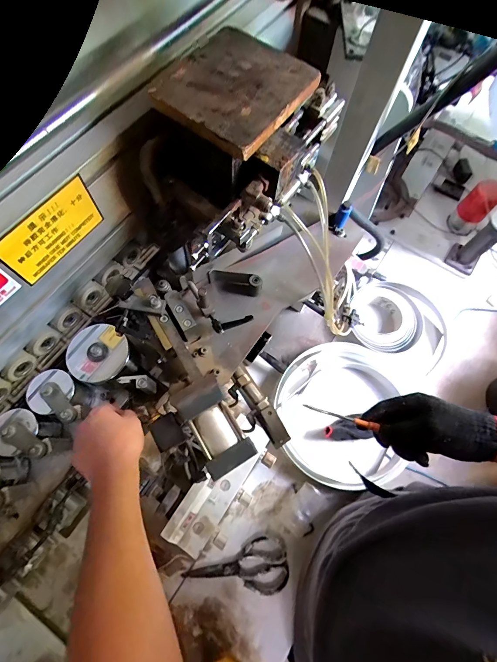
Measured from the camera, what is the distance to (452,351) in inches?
56.12

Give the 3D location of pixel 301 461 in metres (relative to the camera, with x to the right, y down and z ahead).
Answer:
(0.136, 0.337, 0.824)

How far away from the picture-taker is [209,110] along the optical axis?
0.370 metres

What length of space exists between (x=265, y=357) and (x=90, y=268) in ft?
1.588

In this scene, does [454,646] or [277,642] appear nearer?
[454,646]

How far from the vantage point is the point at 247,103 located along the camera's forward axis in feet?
1.230

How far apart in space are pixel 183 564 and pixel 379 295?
2.797ft

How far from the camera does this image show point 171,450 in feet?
1.557

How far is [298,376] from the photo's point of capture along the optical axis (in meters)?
0.885

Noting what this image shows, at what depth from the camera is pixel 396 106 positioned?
712mm

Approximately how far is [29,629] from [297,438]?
2.291 ft

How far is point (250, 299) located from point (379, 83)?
40.3cm

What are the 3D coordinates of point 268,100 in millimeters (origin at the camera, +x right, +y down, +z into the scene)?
(24, -275, 379)

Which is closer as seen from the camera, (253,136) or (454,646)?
(454,646)

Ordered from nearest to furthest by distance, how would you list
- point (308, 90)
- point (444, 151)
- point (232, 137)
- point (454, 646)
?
point (454, 646), point (232, 137), point (308, 90), point (444, 151)

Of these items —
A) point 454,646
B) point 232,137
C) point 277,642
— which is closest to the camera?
point 454,646

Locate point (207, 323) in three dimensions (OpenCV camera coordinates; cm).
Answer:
(-7.6, -1.4, 59.0)

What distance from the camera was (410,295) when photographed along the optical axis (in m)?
0.911

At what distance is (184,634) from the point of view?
68.8 centimetres

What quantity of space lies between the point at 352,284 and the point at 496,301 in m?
1.107

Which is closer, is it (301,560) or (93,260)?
(93,260)

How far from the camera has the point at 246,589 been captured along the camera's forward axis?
716 millimetres

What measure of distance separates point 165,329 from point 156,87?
308 millimetres
